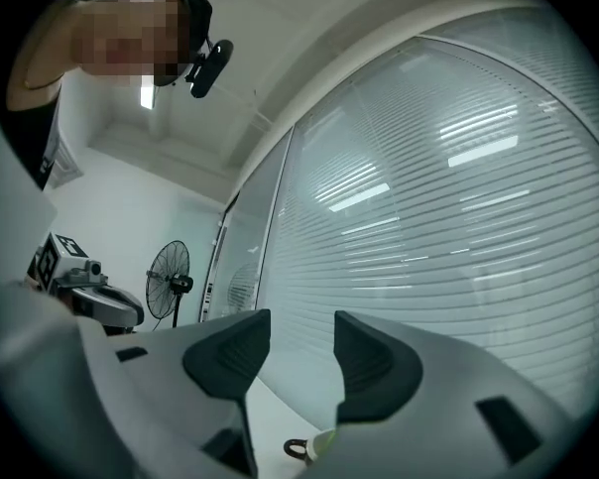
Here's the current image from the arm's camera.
<question>In this picture, how far from the camera is the point at (211, 136)?
A: 0.5 meters
B: 2.3 meters
C: 4.6 meters
D: 1.1 meters</question>
<answer>B: 2.3 meters</answer>
<question>In this picture, how far from the camera is the point at (253, 138)?
A: 4.5 meters
B: 8.7 meters
C: 2.3 meters</question>
<answer>C: 2.3 meters</answer>
<question>In this picture, how far from the camera is the point at (428, 307)? No need to be exact.</question>
<answer>0.2 meters.</answer>
<question>In this picture, how far from the camera is the point at (425, 191)?
A: 0.3 meters
B: 0.5 meters</question>
<answer>A: 0.3 meters</answer>
